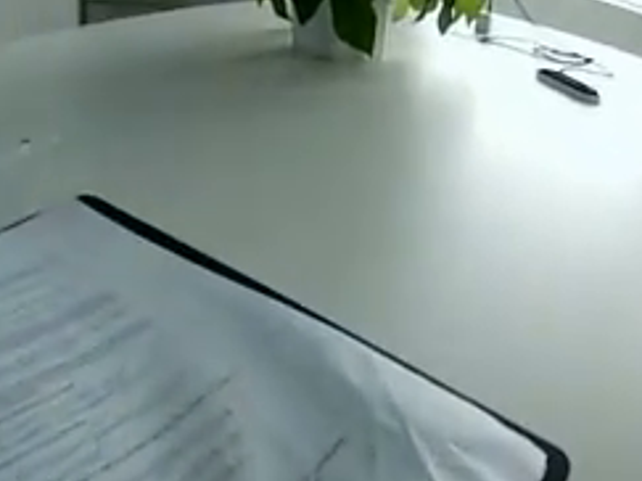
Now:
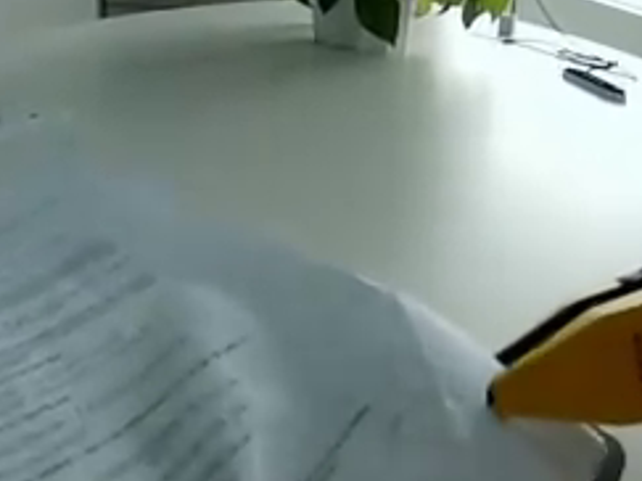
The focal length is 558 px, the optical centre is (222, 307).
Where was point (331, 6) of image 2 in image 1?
[309, 18]
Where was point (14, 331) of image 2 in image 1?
[32, 368]
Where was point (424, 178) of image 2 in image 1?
[397, 200]
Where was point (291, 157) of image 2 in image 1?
[273, 182]
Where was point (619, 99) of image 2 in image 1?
[593, 100]
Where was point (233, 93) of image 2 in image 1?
[216, 113]
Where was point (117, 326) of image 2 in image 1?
[123, 362]
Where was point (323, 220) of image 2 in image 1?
[303, 249]
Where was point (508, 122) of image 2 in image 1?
[481, 134]
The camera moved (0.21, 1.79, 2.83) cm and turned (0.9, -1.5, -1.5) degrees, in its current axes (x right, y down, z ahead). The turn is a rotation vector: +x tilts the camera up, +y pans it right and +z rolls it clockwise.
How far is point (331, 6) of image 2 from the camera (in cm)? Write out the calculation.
Match in image 1: (309, 18)
Lens distortion: too large to triangulate
Depth ≈ 60.7 cm
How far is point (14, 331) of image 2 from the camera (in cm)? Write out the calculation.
Match in image 1: (32, 368)
Lens distortion: too large to triangulate
Depth ≈ 18.9 cm
